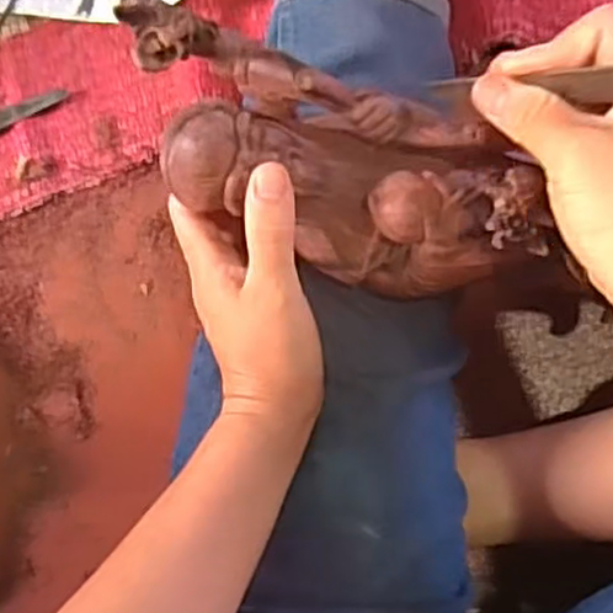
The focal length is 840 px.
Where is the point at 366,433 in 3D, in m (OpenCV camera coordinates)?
(0.029, 0.065, 0.420)

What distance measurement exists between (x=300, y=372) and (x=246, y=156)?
0.322 feet

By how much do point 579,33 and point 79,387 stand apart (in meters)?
0.398

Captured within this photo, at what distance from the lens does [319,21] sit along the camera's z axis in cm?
51.2

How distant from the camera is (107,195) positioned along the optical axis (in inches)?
23.98

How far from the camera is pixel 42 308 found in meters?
0.600

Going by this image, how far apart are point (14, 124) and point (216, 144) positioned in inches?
12.10

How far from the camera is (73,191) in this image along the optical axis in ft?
1.991

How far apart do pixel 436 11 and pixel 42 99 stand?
28.0 centimetres

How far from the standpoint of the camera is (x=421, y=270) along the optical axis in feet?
1.351

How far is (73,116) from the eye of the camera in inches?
24.15

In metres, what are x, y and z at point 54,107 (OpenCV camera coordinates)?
(-0.185, -0.143, 0.613)

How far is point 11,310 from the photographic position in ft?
1.967

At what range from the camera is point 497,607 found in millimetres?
554

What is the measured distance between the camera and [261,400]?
37.7cm

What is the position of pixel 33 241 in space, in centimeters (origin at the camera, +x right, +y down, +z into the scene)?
(-20.1, -4.6, 60.5)

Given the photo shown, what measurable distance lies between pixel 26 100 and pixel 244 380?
0.337 meters
